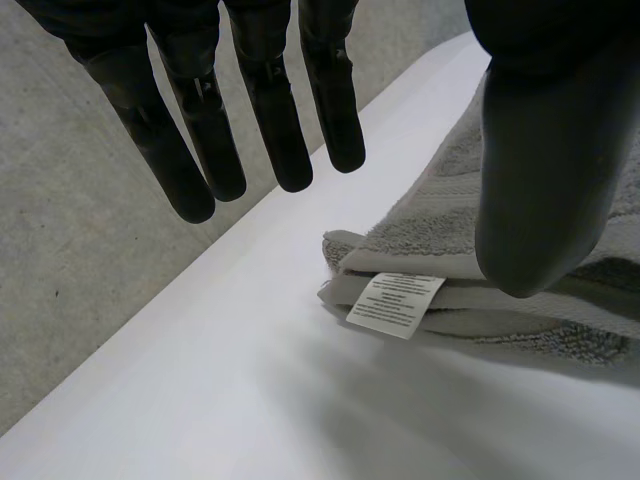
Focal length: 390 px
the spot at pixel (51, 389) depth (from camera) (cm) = 56
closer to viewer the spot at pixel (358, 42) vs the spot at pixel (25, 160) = spot at pixel (25, 160)
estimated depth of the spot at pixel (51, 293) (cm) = 55
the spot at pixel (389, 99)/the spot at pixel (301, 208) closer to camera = spot at pixel (301, 208)
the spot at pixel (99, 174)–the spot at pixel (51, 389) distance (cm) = 32
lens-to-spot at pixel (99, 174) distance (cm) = 57
